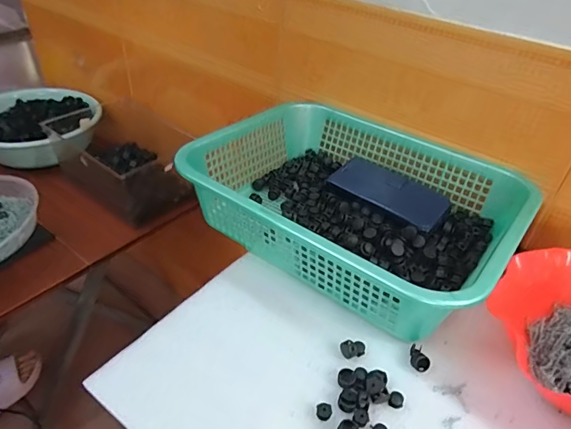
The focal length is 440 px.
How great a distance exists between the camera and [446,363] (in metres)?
0.442

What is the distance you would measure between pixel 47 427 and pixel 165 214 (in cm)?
61.5

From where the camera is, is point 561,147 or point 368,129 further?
point 368,129

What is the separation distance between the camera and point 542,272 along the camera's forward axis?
1.618 ft

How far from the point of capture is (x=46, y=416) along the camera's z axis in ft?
3.450

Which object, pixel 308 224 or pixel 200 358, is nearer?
pixel 200 358

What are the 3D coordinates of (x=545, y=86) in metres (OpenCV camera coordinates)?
(0.301, -0.149, 0.509)

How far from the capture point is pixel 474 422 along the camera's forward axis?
1.292 ft

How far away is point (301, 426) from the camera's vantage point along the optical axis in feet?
1.260

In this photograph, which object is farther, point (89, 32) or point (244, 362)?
point (89, 32)

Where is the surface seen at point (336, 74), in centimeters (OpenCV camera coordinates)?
(7.9, -21.7, 67.9)

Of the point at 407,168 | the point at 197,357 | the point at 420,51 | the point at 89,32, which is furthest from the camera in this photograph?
the point at 89,32

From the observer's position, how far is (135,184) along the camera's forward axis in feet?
3.170

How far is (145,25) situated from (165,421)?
33.99 inches

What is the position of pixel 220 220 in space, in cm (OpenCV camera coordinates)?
(-8.1, 0.8, 54.9)

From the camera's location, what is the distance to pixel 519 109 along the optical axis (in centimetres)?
53.4

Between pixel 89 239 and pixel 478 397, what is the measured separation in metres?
0.724

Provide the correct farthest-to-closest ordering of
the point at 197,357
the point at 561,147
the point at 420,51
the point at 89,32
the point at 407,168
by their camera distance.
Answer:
1. the point at 89,32
2. the point at 407,168
3. the point at 420,51
4. the point at 561,147
5. the point at 197,357

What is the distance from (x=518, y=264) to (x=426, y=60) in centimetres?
28.8

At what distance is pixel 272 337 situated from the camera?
0.457 metres

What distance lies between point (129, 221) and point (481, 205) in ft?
2.133

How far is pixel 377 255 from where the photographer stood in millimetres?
524

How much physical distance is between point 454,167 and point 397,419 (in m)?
0.355
